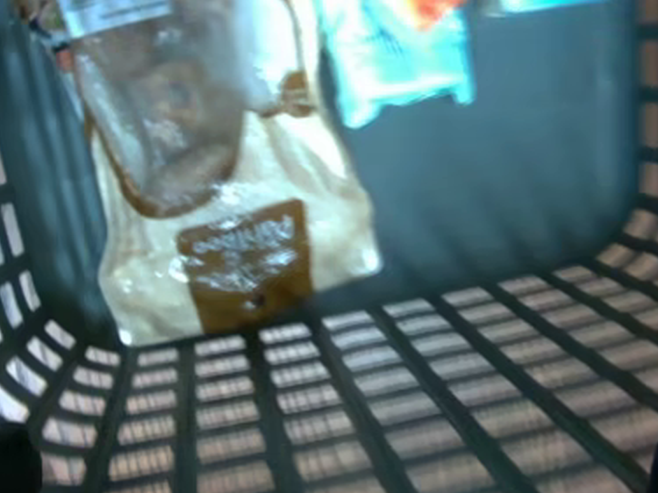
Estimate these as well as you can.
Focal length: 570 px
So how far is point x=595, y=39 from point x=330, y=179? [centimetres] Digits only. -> 18.6
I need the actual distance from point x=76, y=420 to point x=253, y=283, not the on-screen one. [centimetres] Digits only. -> 11.3
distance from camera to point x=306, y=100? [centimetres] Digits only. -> 30.7
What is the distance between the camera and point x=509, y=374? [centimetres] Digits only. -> 25.3
